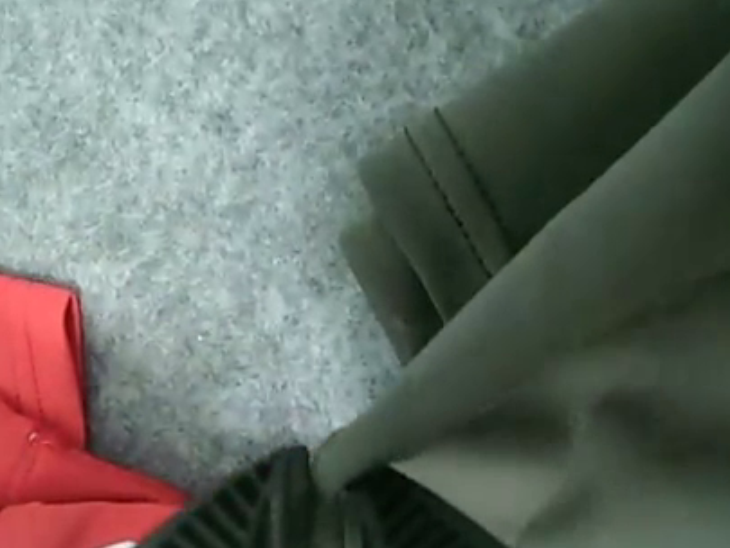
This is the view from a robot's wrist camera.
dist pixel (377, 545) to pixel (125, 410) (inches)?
3.8 inches
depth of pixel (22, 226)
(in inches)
7.2 inches
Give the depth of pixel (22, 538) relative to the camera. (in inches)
6.2 inches
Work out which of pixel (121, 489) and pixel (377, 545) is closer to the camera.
Pixel (377, 545)
